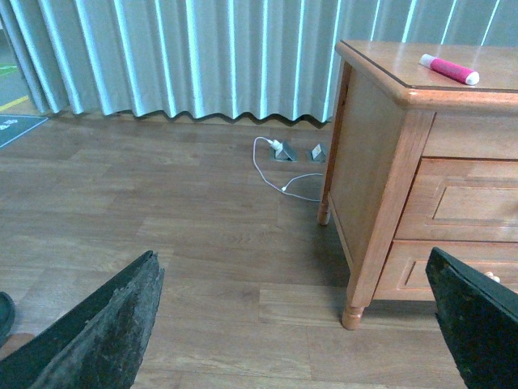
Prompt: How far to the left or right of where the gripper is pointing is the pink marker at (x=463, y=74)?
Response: 25.6 cm right, approximately.

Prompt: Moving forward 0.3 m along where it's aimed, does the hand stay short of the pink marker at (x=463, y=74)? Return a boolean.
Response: True

